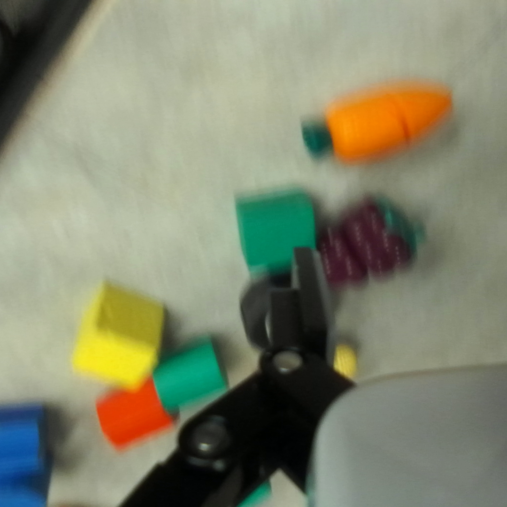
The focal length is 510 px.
> What gripper opening do I need for the toy carrot?
3.3 cm
> What would a ruler say the toy carrot is, lengthwise?
7.9 cm
> What's the camera's distance to the toy carrot?
25.0 cm
